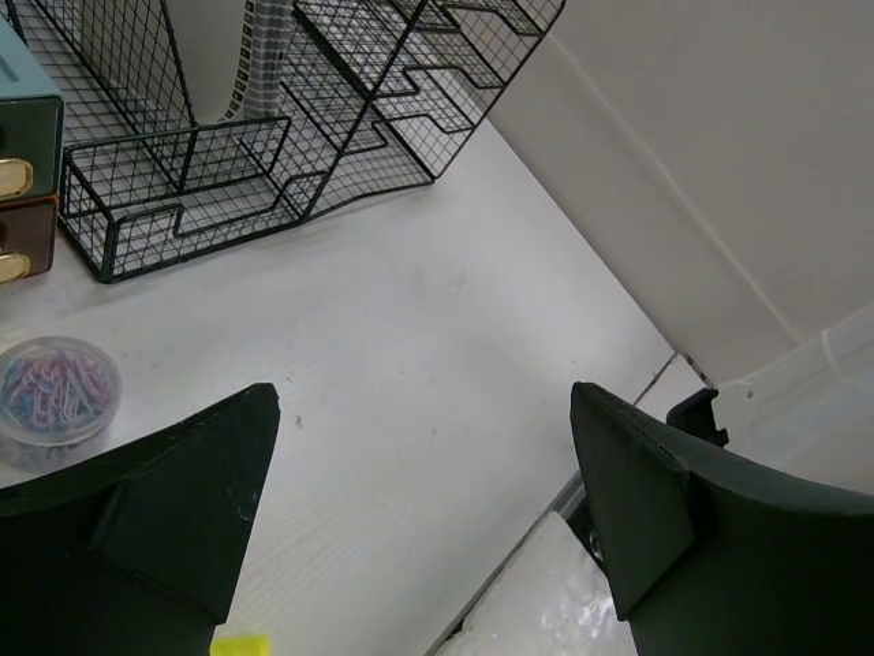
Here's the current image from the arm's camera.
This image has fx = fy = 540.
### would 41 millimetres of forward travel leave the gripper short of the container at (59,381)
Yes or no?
Yes

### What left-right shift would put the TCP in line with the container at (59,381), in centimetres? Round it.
Left: 19 centimetres

